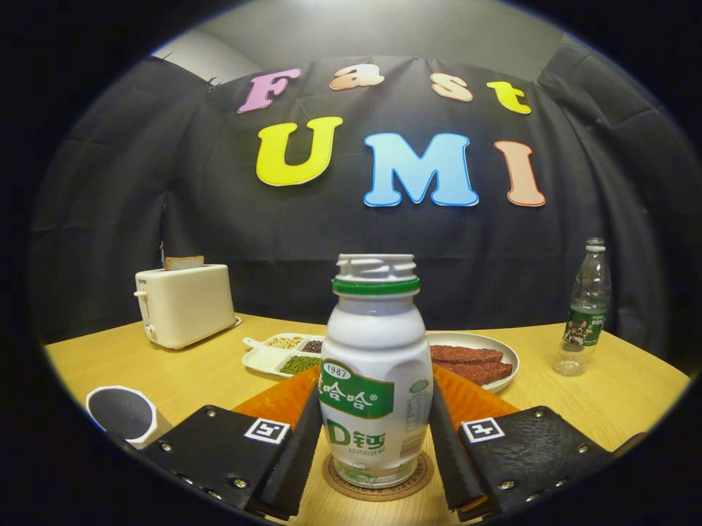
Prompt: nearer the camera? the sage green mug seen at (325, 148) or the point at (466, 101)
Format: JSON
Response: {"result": null}

Prompt: Can the camera see the bottle right now? Format: JSON
Response: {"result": true}

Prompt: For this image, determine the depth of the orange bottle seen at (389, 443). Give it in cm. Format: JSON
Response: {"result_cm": null}

Prompt: plate visible? Format: JSON
Response: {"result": true}

